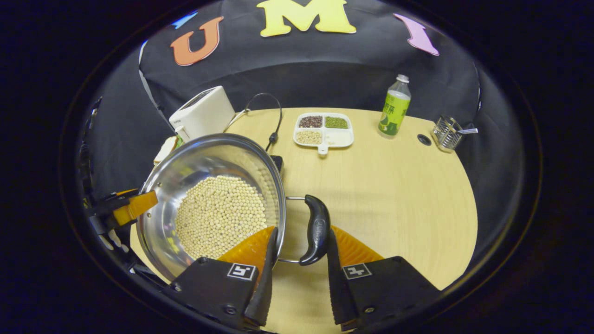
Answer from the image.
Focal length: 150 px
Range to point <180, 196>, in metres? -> Approximately 0.216 metres.
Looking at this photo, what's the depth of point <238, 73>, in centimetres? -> Maybe 44.8 centimetres.
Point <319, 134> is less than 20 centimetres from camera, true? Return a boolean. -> false
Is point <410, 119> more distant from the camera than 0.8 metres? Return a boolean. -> false
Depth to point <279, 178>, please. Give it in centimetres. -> 15.4 centimetres.
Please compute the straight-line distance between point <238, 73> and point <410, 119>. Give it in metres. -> approx 0.720 metres
